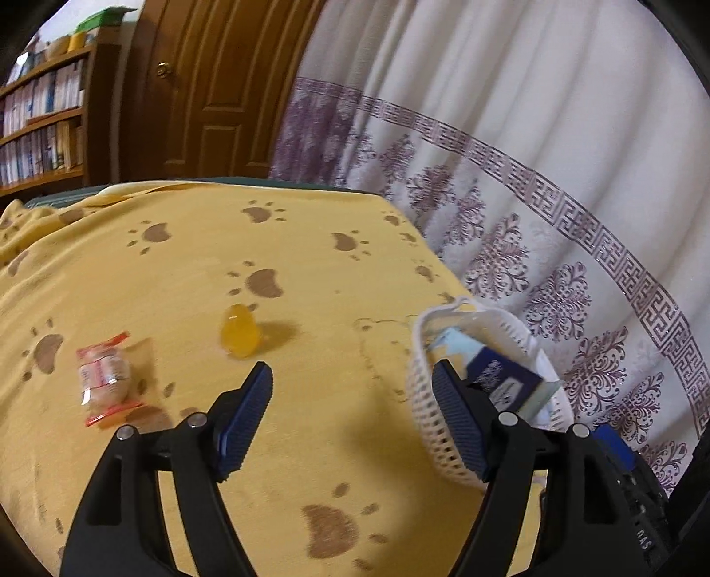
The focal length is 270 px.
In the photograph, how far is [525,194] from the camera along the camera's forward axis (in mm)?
303

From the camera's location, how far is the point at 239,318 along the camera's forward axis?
0.636 ft

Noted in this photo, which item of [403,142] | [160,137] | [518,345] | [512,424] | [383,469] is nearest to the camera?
[512,424]

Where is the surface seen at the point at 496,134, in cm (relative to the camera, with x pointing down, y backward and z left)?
(-28.4, -38.0, -25.9)

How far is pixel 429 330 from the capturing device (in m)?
0.227

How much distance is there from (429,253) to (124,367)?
43.6 cm

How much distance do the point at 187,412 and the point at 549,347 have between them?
486mm

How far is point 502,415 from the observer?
7.3 cm

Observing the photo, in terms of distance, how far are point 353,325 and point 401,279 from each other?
117 mm

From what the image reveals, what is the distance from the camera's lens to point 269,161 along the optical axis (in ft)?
3.785

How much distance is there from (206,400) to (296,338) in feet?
0.330

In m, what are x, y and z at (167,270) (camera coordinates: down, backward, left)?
(-0.024, -0.242, 0.197)

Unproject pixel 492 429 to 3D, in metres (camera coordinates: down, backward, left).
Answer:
(0.043, -0.070, -0.044)

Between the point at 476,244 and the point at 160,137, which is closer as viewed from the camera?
the point at 476,244

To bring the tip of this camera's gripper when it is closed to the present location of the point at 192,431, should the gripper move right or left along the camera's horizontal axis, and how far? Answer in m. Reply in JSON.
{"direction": "left", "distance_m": 0.048}

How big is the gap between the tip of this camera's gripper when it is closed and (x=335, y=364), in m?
0.114

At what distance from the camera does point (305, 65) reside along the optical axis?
2.302 feet

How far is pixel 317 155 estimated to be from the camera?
2.801ft

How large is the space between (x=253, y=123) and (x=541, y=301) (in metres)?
1.243

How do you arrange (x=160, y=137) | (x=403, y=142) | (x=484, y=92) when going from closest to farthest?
(x=484, y=92)
(x=403, y=142)
(x=160, y=137)

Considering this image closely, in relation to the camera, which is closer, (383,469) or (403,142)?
(383,469)

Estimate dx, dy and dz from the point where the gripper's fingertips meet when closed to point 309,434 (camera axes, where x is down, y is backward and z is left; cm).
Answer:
(7.3, -5.6, 3.2)

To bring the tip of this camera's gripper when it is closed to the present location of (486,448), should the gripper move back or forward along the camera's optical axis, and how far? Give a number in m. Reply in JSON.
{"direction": "back", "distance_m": 0.066}

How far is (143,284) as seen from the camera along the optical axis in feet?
0.719

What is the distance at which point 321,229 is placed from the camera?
0.384 m

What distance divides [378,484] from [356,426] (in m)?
0.052

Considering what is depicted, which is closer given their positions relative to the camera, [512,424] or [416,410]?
[512,424]
